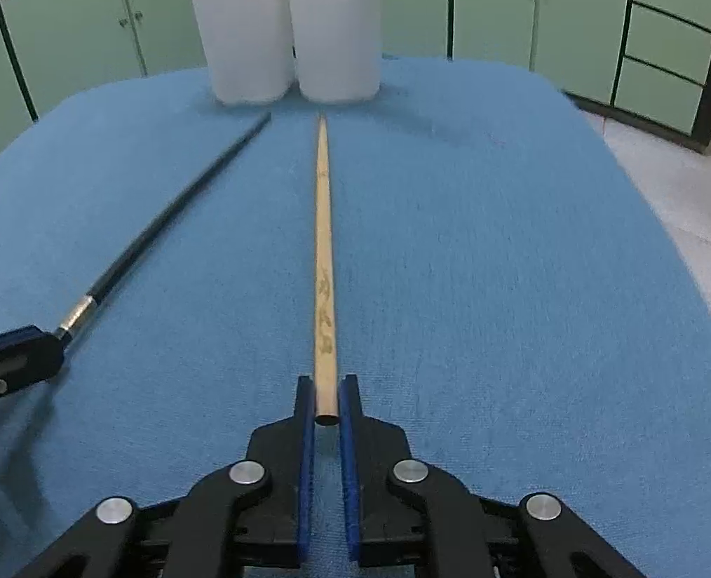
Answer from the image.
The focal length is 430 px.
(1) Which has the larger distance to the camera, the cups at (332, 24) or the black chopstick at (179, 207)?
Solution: The cups
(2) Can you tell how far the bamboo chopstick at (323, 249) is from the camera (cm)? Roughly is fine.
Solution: 19 centimetres
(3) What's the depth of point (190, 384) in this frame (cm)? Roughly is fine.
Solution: 15 centimetres
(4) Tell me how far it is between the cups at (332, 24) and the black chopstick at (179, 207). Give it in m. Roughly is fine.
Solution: 0.17 metres
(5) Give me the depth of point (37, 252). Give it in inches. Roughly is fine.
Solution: 8 inches
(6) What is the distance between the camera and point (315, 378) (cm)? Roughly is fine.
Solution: 15 centimetres
